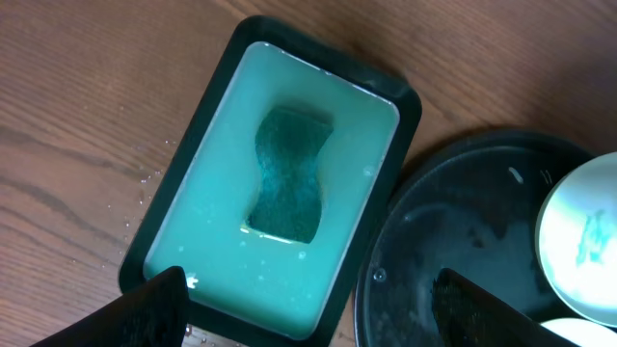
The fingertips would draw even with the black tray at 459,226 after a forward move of 8 inches.
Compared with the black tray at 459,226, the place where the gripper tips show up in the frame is lower.
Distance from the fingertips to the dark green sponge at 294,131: 8 inches.
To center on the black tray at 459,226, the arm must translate right.
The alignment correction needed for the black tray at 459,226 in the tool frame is 6 inches right and 5 inches down.
